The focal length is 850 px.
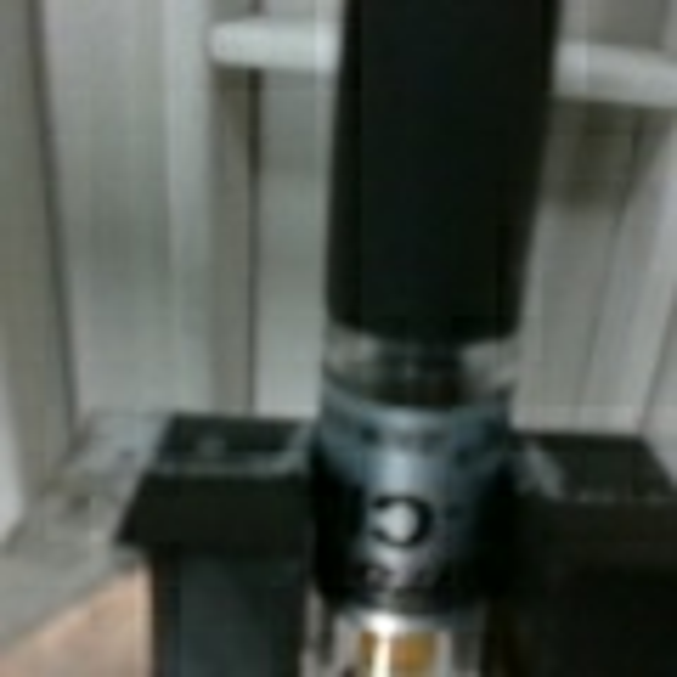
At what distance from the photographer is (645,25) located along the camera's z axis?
0.347ft

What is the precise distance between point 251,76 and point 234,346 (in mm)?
37

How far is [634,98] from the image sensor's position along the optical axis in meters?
0.095

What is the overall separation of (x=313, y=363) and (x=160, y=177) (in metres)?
0.035

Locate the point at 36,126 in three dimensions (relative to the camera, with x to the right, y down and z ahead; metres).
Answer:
(-0.047, -0.034, 0.123)

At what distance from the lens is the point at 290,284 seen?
12.5cm

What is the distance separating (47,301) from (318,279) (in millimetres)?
43

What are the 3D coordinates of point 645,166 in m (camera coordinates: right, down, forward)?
(0.034, -0.024, 0.105)

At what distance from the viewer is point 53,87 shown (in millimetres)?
122

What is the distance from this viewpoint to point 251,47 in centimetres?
9.7

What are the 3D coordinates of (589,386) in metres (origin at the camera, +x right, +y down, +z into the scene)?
(0.031, 0.003, 0.120)

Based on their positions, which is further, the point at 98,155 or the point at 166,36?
the point at 98,155

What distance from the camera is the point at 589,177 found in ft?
0.373

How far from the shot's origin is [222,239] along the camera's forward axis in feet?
0.367

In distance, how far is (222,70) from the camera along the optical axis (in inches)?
4.03

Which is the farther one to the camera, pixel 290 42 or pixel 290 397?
pixel 290 397

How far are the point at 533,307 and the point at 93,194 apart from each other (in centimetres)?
6.6

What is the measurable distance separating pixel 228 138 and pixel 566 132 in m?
0.044

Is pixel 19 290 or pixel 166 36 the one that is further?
pixel 19 290

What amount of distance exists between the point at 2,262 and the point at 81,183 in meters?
0.016

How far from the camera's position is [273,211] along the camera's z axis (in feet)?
0.397
